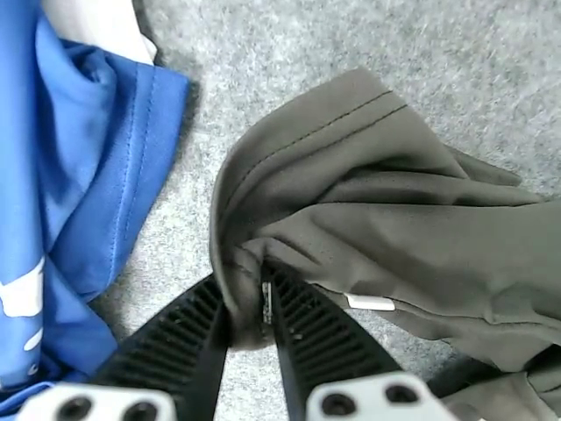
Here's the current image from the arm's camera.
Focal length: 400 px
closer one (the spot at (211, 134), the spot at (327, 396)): spot at (327, 396)
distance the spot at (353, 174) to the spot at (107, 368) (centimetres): 10.9
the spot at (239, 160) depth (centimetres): 13.5
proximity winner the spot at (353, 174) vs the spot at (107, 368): spot at (107, 368)
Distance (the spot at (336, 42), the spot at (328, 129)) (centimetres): 3.7
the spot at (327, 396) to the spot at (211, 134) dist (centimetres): 12.0
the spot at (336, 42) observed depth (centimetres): 15.2
